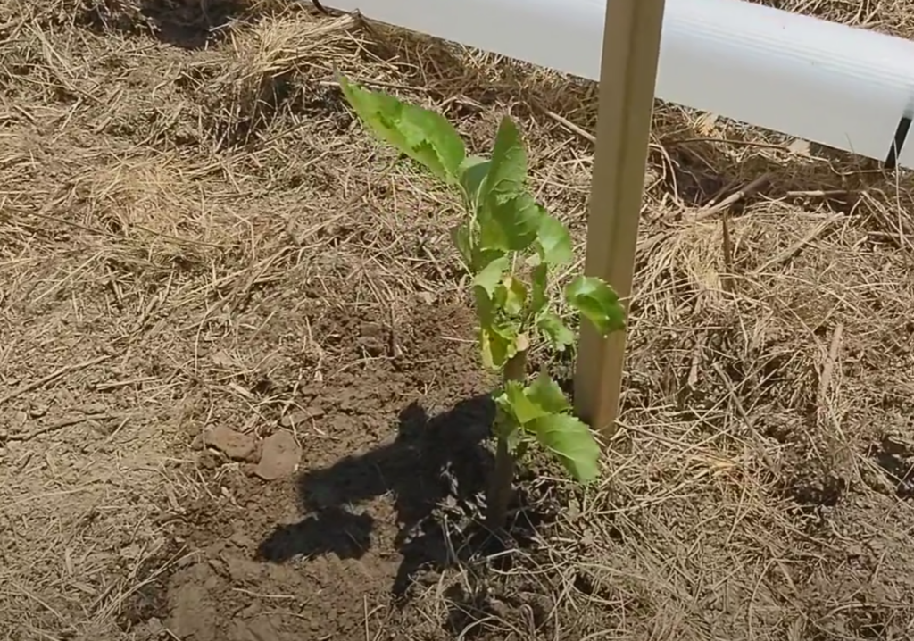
The actual length of the broad green leaf at (410, 129) is close to 14 cm.
Judging from the image, the plant stem is about 19 cm long.
The range from the camera to the plant stem is 172 cm.
